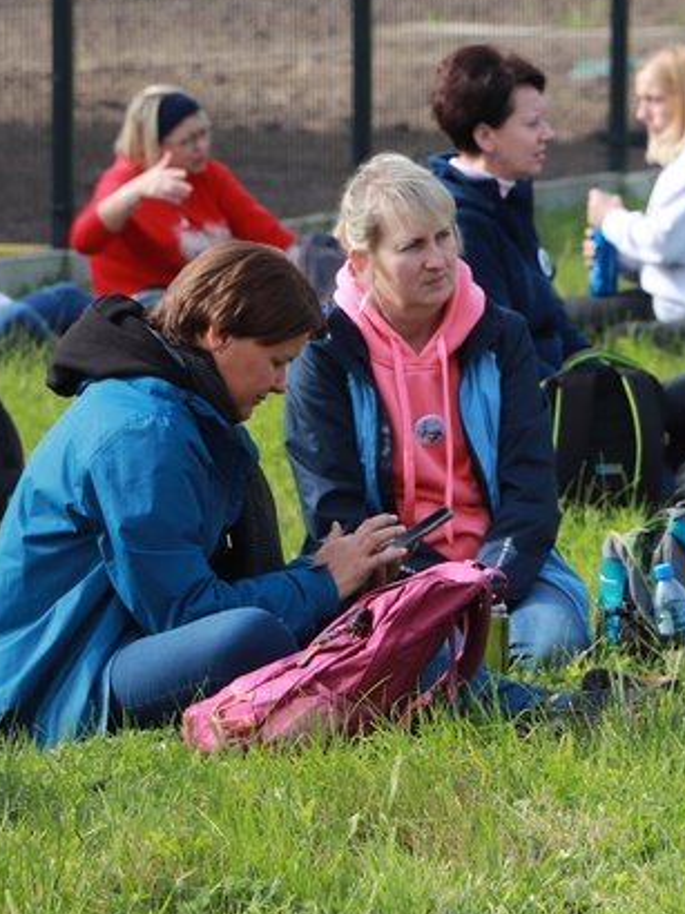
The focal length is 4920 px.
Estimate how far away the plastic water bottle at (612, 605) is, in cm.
1242.2
